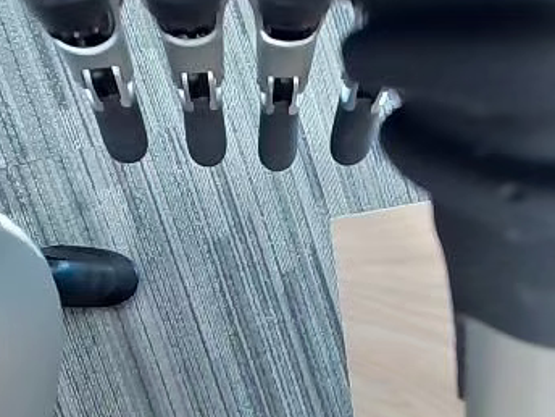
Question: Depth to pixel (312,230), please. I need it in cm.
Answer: 68.9

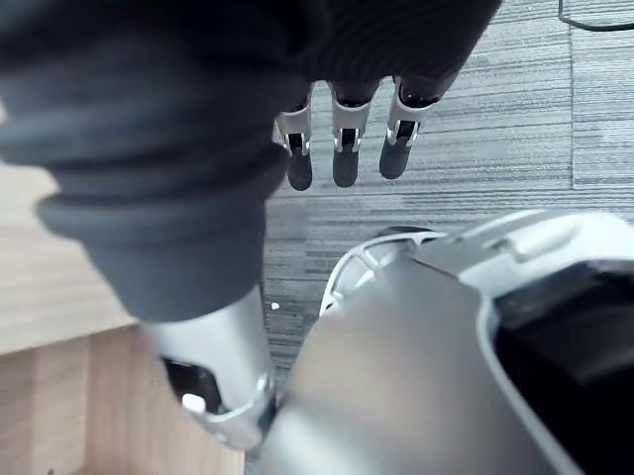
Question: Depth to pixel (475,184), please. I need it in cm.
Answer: 55.2

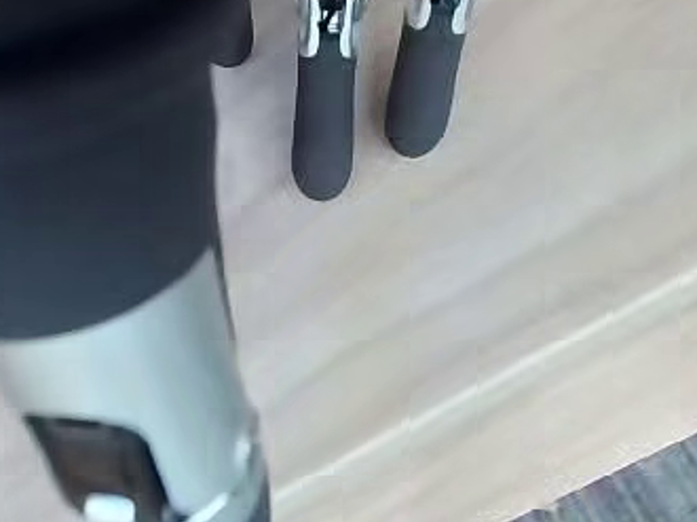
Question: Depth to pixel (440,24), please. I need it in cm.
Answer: 12.6

